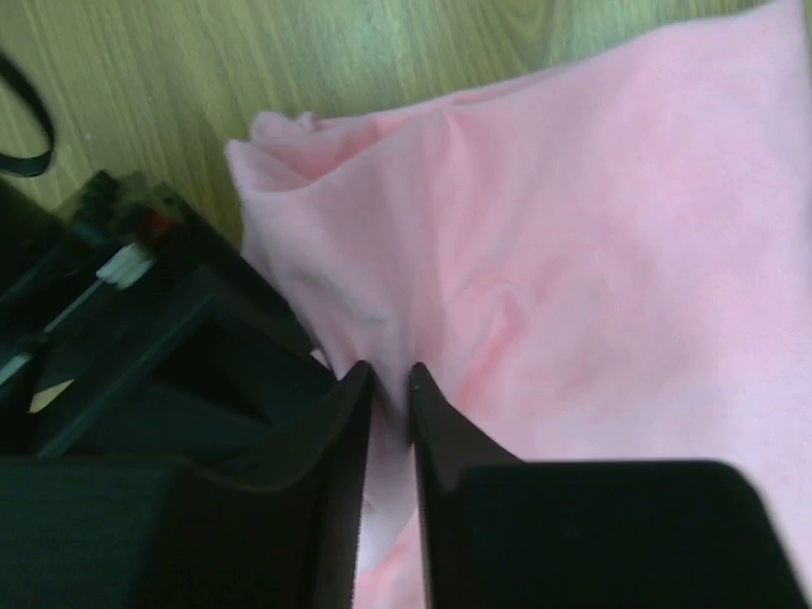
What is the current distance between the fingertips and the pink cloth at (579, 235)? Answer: 91 millimetres
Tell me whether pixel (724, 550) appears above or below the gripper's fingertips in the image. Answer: below
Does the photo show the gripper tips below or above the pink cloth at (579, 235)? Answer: below
